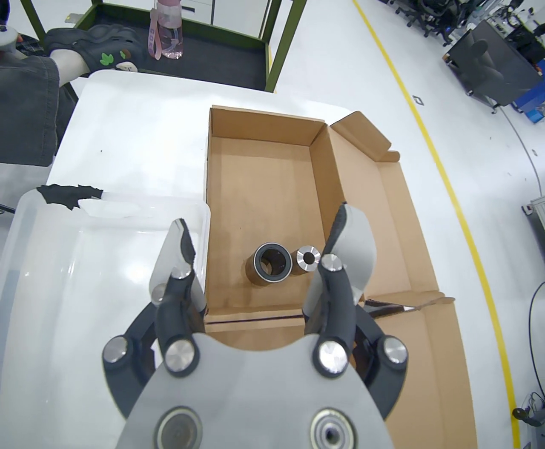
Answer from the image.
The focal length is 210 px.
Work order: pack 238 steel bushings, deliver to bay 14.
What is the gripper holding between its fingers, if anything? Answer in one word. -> Nothing
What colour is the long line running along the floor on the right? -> The line on the floor is yellow.
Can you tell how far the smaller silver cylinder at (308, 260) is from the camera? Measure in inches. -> approx. 11.8 inches
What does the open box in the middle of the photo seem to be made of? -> The open box seems to be made of cardboard.
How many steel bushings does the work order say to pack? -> The work order says to pack 238 steel bushings.
